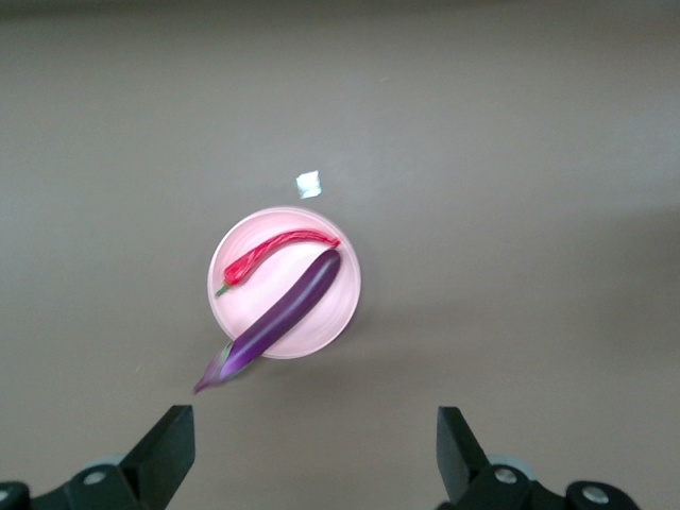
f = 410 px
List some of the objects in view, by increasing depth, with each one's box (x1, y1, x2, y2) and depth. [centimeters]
purple eggplant: [193, 249, 341, 393], 53.0 cm
red chili pepper: [216, 230, 340, 298], 54.2 cm
pink plate: [207, 207, 360, 359], 56.1 cm
small white square: [296, 170, 322, 199], 56.1 cm

